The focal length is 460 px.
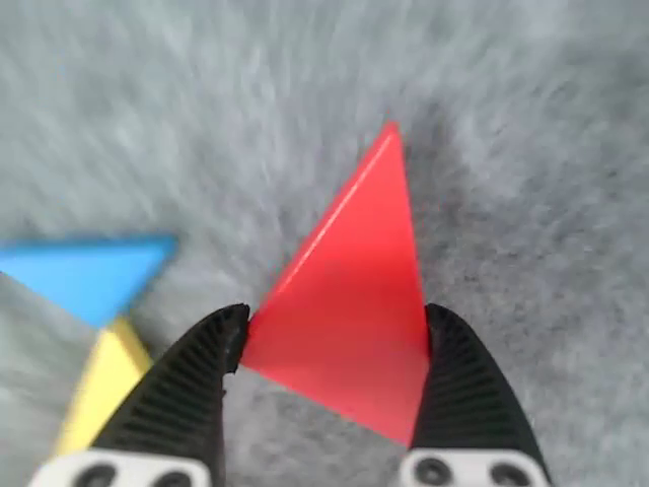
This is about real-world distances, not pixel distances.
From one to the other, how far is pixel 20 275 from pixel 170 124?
5.7 centimetres

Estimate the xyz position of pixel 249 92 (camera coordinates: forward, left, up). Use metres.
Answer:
(0.110, 0.021, 0.036)

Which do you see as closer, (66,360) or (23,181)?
(23,181)

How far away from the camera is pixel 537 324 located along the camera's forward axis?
0.14 m

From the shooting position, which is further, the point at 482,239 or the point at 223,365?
the point at 482,239

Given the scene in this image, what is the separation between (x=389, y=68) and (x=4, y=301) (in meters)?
0.12

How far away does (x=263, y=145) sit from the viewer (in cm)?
11.5

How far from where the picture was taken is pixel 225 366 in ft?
0.33

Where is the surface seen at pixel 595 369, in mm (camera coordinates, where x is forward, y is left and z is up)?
(148, -84, -41)

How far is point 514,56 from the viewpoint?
10.8 cm

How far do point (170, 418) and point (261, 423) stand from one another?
7.6 centimetres

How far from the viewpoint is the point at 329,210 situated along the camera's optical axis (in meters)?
0.12

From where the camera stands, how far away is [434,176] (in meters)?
0.12

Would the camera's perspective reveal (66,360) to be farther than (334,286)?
Yes

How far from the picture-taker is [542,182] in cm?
12.2

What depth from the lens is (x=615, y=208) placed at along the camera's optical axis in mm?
125

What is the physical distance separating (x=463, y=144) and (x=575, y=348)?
0.08 meters
